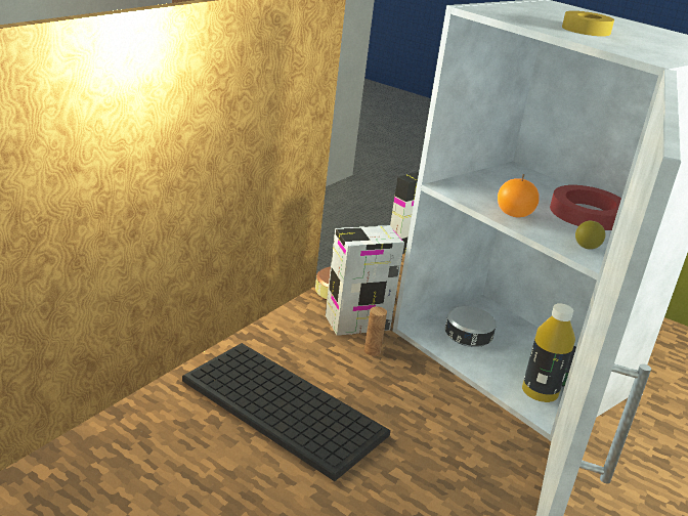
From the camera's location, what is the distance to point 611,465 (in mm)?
800

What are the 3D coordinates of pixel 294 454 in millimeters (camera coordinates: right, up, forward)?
(-69, -271, 1093)

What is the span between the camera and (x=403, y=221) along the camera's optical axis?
1.624 m

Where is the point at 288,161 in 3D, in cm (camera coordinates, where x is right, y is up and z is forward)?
(-12.6, 21.9, 178.4)

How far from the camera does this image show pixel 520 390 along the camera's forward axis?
50.15 inches

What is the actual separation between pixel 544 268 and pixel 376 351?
34.0 centimetres

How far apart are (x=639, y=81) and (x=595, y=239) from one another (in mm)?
276

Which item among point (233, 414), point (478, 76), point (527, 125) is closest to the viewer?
point (233, 414)

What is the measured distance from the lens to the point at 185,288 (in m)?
1.642

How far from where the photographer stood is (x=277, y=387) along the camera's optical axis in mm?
1197

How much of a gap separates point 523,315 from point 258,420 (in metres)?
0.581

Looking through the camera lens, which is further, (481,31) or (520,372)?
(520,372)

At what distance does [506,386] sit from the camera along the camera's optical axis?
1279 mm

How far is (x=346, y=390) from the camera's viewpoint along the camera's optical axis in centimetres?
123.8

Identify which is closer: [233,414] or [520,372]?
[233,414]

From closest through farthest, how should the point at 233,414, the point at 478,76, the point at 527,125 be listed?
the point at 233,414 → the point at 478,76 → the point at 527,125

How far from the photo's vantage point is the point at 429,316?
56.72 inches

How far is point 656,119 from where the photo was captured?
827mm

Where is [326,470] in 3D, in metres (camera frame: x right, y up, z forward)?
(-0.024, -0.285, 1.061)

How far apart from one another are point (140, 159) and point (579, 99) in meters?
0.755

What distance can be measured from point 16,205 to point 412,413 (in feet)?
2.271

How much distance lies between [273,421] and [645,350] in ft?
1.967

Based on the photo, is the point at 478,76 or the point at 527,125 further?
the point at 527,125
